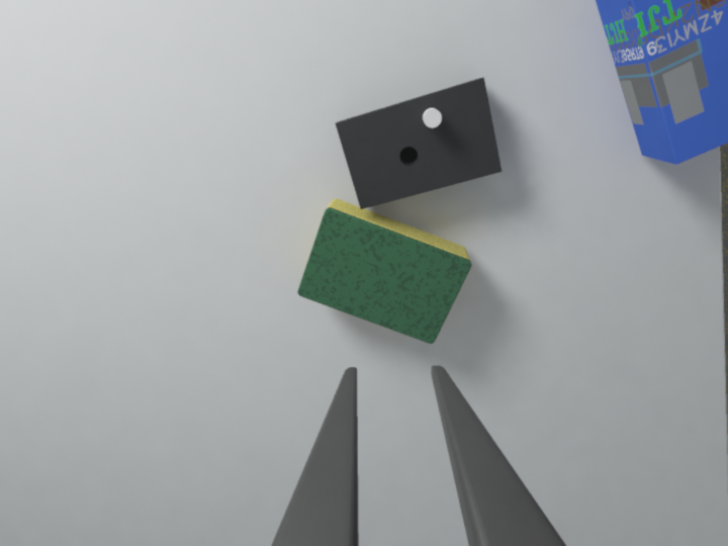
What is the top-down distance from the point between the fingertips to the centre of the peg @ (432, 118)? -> roughly 6.5cm
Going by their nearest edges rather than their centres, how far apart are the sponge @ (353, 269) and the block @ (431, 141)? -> roughly 0.4cm
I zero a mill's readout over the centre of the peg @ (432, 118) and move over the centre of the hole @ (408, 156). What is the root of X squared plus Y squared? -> roughly 3.0cm
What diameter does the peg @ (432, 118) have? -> roughly 1.1cm
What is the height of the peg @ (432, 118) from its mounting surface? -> roughly 1.5cm
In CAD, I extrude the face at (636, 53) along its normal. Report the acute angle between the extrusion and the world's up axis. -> roughly 90 degrees
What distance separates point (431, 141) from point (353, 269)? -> roughly 10.7cm
